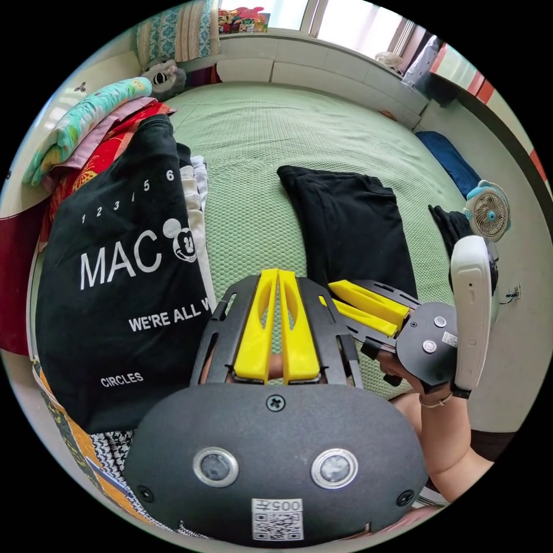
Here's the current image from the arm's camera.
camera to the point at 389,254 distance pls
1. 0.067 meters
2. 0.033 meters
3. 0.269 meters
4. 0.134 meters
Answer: 3. 0.269 meters
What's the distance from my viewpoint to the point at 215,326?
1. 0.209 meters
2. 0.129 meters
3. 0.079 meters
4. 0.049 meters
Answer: 3. 0.079 meters
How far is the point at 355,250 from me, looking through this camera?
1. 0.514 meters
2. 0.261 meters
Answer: 2. 0.261 meters
